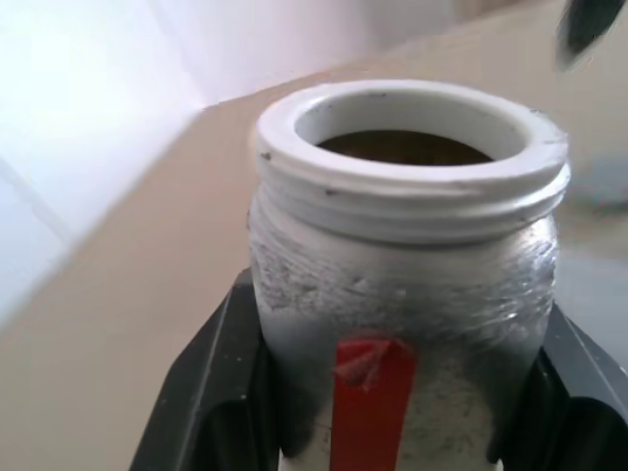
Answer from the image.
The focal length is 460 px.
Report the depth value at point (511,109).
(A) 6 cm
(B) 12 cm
A
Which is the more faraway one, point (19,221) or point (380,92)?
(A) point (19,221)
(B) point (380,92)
A
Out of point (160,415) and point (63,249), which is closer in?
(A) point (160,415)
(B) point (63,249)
A
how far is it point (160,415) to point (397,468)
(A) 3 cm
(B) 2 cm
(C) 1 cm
A
